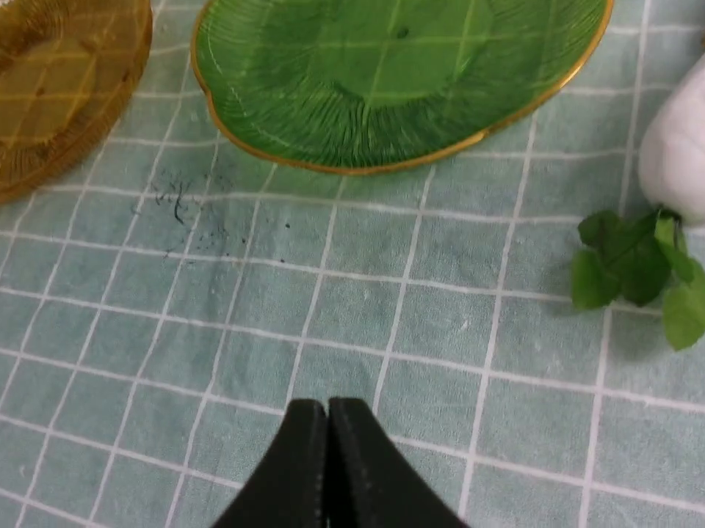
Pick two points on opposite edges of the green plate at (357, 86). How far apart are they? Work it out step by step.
True span ≈ 20.5 cm
Edges: (202, 86), (562, 86)
Apparent span = 562 - 202 = 360 px
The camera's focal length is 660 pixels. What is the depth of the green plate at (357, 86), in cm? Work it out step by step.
Depth = focal length · true span / apparent span = 660 · 20.5 / 360 = 37.6 cm
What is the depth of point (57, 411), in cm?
38.5
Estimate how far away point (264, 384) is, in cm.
34.5
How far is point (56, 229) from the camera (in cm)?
44.1
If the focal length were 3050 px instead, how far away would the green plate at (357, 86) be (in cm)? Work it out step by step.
Depth = focal length · true span / apparent span = 3050 · 20.5 / 360 = 173.7 cm
